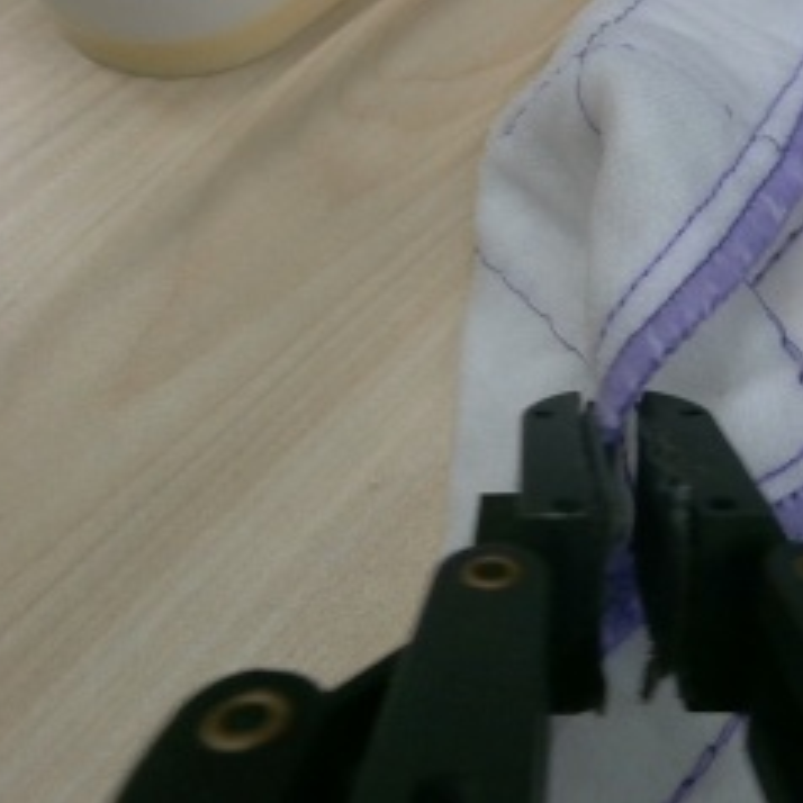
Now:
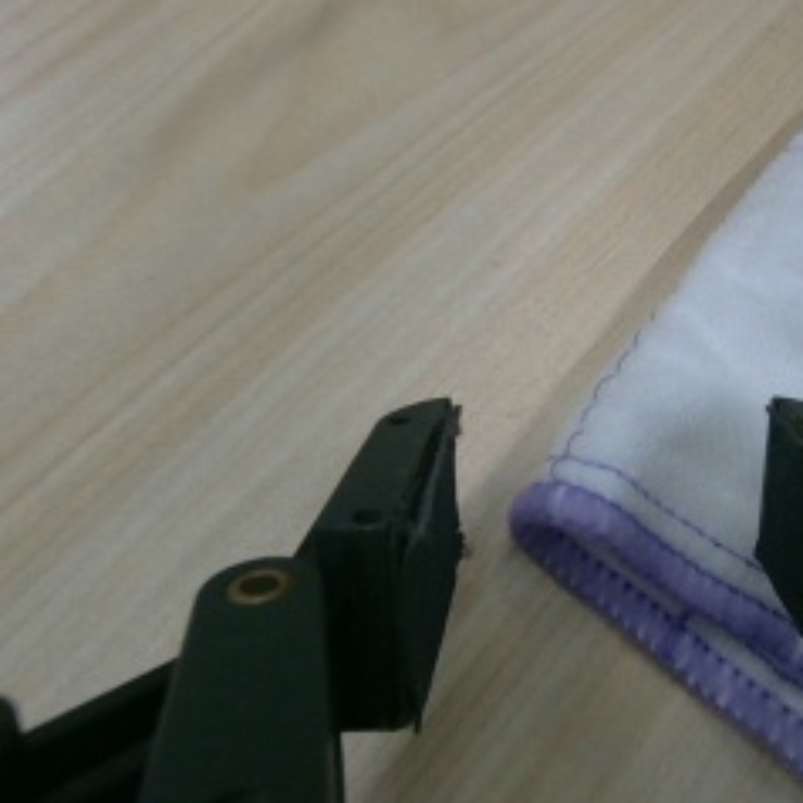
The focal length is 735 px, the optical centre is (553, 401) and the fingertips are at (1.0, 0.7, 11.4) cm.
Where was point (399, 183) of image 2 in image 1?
[275, 392]
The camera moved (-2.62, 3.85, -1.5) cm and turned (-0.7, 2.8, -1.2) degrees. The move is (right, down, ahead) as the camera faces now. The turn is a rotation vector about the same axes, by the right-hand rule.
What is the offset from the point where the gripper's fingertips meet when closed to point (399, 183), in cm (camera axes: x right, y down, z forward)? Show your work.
Match in image 1: (275, 392)
Lens distortion: small
With the camera's turn undone = (275, 392) rotated by (0.7, -2.8, 1.2) degrees = (233, 376)
Shift in y = 376 - 183 = 193 px
Pixels from centre = 376 - 401 = -25 px
Depth = (focal length * move down - pixels from centre * move ahead) / shift = (735 * 3.85 - (-25) * (-1.5)) / 193 = (2829.75 - 37.5) / 193 = 2792.25 / 193 = 14.5 cm
Right of the camera = (x - centre x) * depth / focal length = (399 - 553) * 14.5 / 735 = -3.0 cm
Down from the camera = (y - centre y) * depth / focal length = (183 - 401) * 14.5 / 735 = -4.3 cm
From the fingertips = (right, down, depth) - fingertips = (-3.0, -4.3, 14.5) - (1.0, 0.7, 11.4) = (-4.0, -5.0, 3.1) cm
Would the fingertips close on that exact spot? no
